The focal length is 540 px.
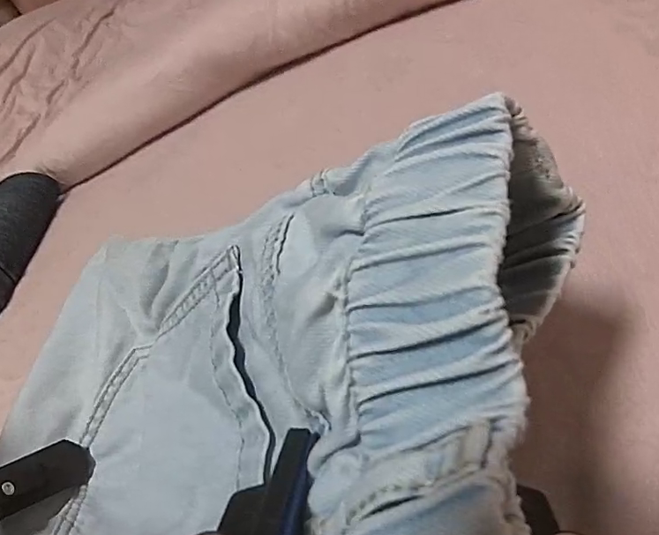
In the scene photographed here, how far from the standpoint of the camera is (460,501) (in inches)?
2.93

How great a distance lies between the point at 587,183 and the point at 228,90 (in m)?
0.408

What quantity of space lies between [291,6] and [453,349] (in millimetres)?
442

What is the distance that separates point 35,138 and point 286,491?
0.762 meters

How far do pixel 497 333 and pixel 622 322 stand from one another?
9.5 centimetres

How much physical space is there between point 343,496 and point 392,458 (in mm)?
15

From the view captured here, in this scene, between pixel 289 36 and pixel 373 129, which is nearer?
pixel 373 129

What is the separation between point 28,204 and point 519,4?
588 mm

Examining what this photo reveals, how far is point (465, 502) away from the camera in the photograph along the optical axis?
7.4 cm

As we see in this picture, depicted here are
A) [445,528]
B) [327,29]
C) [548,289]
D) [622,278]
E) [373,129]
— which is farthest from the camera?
[327,29]

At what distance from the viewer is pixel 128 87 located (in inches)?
21.95

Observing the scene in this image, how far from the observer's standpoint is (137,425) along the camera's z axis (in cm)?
18.8

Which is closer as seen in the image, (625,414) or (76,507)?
(625,414)

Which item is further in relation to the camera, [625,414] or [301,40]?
[301,40]

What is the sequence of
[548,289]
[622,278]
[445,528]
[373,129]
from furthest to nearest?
1. [373,129]
2. [622,278]
3. [548,289]
4. [445,528]

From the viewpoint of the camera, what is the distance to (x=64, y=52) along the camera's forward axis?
1.002 meters

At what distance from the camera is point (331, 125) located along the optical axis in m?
0.363

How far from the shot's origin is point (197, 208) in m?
0.399

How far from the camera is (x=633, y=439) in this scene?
0.131 metres

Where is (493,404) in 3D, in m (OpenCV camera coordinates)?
(0.027, 0.023, 0.084)

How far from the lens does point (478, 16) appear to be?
366 mm

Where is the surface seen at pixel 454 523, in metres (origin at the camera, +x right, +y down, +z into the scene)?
(0.018, 0.038, 0.072)

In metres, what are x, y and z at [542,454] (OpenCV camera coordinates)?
(0.063, 0.056, 0.145)
